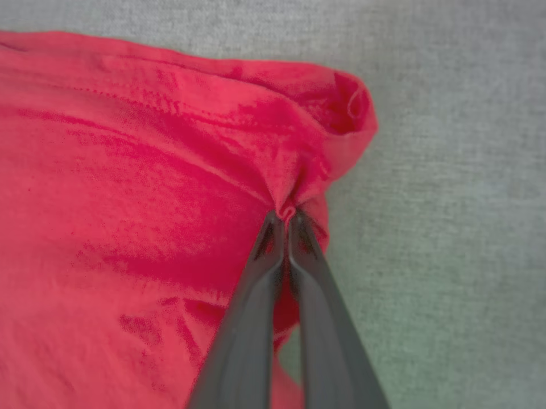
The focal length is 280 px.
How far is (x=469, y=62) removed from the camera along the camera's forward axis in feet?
0.315

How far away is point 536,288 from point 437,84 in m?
0.085

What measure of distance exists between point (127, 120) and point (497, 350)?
173 millimetres

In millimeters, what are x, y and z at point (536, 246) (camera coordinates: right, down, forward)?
(97, 15, 96)

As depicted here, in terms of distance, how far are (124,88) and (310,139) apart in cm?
8.0

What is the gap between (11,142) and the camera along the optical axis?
4.93 inches

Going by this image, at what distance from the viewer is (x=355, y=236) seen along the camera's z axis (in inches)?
4.22

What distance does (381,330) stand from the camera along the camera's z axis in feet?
0.345

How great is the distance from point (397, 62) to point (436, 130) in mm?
29

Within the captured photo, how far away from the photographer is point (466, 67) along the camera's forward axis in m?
0.096

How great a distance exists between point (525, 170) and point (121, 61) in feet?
0.530

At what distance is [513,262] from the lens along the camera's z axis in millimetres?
98

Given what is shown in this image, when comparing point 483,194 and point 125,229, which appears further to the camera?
point 125,229

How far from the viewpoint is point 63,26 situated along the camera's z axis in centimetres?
11.9

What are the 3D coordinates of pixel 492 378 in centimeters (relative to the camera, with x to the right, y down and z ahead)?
(8.6, 6.8, 10.3)

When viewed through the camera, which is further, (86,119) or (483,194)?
(86,119)

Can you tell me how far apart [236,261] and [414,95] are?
93mm

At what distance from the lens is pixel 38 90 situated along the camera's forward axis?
12.0 centimetres

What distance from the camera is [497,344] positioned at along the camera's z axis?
0.332 ft

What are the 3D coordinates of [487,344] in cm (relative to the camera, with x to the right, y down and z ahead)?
(8.2, 5.4, 10.1)
